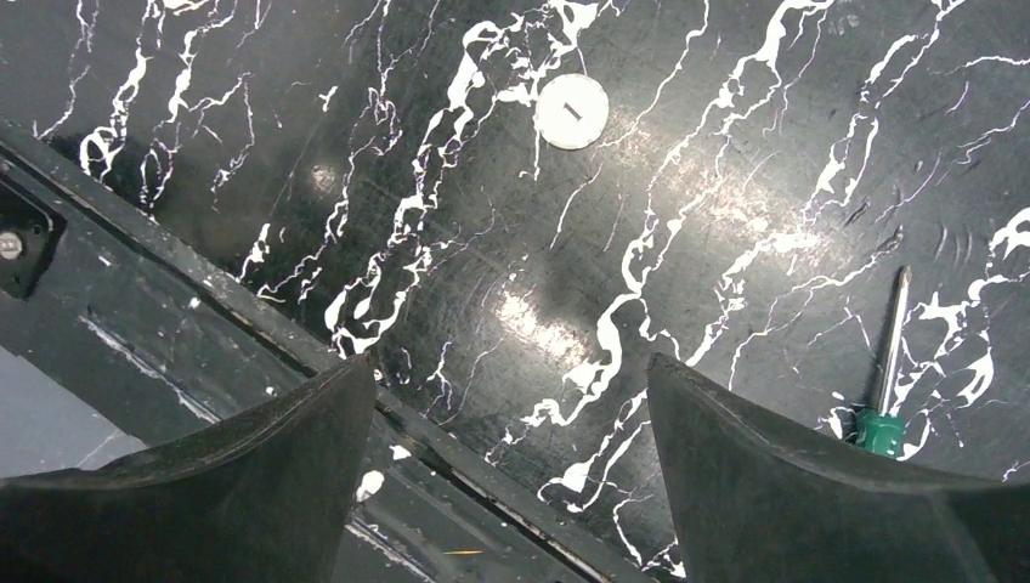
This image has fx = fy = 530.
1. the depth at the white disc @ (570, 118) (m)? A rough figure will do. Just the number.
0.28
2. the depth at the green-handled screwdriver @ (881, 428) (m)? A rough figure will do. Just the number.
0.26
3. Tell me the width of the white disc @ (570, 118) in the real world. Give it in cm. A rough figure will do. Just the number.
4
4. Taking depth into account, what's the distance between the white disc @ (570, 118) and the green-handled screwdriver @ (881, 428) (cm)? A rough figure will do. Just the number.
22
